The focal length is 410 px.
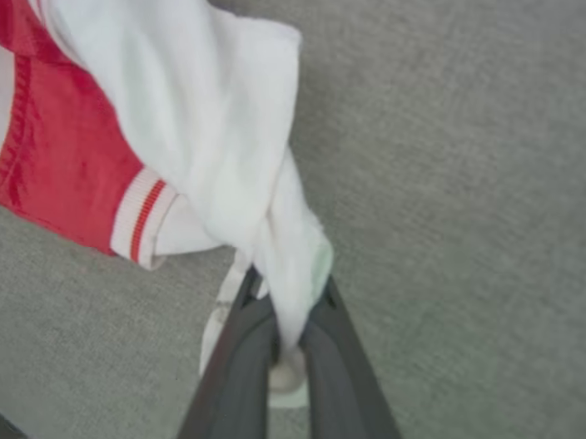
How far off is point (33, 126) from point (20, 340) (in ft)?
0.287

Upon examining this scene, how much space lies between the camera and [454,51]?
0.146 meters

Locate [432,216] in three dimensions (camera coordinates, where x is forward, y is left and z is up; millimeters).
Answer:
(144, -49, 1)

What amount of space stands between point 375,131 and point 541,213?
0.063 m

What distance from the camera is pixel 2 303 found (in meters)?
0.165

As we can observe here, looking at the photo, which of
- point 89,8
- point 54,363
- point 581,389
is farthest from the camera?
point 54,363

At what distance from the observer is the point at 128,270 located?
158 mm

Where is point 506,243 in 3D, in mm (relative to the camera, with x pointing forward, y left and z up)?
(141, -74, -8)

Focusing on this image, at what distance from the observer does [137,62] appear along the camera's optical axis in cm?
10.1

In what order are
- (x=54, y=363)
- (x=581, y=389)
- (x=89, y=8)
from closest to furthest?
(x=89, y=8) < (x=581, y=389) < (x=54, y=363)

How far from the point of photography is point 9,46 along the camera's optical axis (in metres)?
0.145

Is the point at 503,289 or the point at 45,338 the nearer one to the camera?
the point at 503,289

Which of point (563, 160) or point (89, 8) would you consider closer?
point (89, 8)

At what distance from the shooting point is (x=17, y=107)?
0.155 metres

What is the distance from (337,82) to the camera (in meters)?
0.149

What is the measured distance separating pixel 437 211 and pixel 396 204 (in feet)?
0.047

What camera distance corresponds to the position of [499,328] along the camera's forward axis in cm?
14.0

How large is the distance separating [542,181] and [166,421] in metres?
0.161

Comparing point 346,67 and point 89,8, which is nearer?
point 89,8

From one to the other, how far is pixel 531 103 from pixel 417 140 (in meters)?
0.041

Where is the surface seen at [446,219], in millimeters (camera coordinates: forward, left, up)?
(144, -54, 0)

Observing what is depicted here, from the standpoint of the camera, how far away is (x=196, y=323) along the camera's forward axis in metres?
0.152

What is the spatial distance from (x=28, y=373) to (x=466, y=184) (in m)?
0.186
